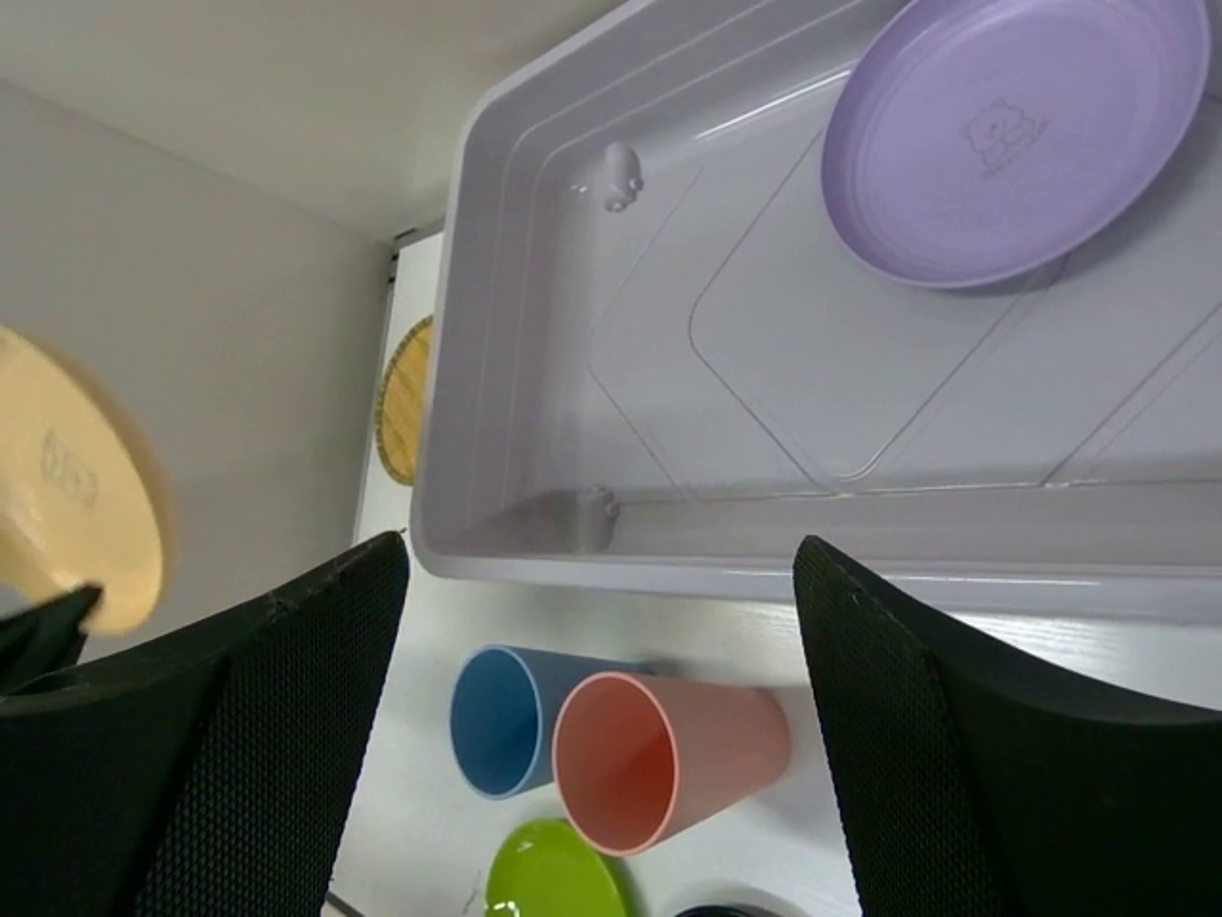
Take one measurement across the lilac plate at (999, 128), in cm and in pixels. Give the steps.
True size ≈ 19.1 cm
Edges: (825, 144), (1177, 144)
Apparent size = 1177 − 825 = 352 px
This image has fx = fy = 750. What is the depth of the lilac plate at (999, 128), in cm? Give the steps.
Depth = focal length × true size / apparent size = 750 × 19.1 / 352 = 40.7 cm
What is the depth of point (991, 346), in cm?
40.7
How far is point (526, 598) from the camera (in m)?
0.630
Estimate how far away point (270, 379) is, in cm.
83.3
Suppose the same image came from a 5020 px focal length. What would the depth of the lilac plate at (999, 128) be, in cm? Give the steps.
Depth = focal length × true size / apparent size = 5020 × 19.1 / 352 = 272.4 cm
